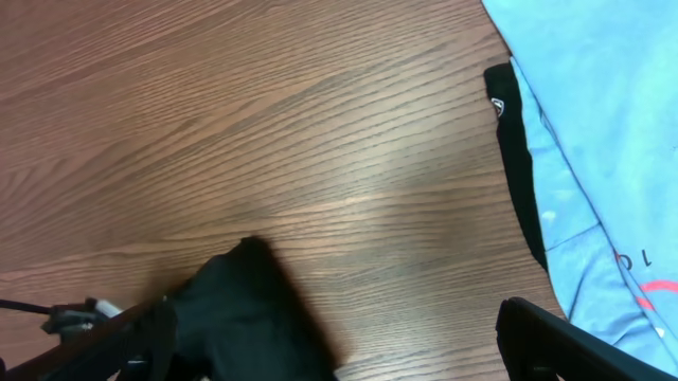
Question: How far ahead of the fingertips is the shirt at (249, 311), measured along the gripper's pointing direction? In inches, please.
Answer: 7.4

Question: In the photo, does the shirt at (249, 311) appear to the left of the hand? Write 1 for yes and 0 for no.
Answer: 1

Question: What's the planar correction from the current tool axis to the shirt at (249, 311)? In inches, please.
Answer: left 3.4, down 7.1

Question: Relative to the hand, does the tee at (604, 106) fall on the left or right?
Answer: right

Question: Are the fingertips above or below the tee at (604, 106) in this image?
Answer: below

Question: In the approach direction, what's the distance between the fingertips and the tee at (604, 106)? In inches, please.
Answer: 7.8

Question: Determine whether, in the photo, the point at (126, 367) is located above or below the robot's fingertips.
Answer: below

